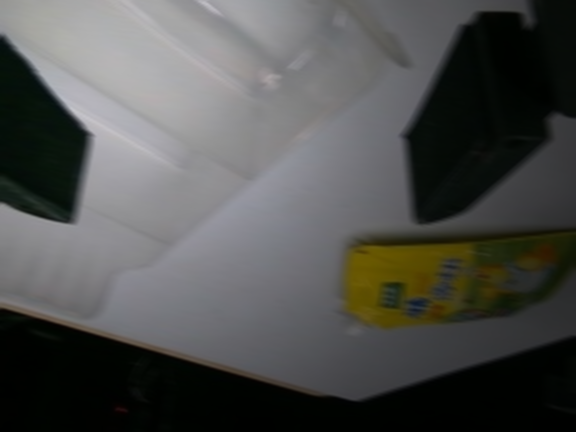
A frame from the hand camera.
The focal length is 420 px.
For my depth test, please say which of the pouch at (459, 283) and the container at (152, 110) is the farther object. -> the pouch
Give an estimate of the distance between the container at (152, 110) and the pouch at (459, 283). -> 12.3 in
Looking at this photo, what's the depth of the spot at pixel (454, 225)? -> 13.2 in
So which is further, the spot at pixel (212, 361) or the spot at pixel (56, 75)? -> the spot at pixel (212, 361)
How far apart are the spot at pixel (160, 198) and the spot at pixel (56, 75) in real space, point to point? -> 3.4 in
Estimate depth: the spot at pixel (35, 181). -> 3.2 in
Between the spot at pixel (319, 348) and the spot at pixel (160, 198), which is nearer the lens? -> the spot at pixel (160, 198)
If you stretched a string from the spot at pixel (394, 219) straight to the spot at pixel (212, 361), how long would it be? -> 13.6 in
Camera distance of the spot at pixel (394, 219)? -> 12.9 in
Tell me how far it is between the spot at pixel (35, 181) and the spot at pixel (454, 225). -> 12.4 in
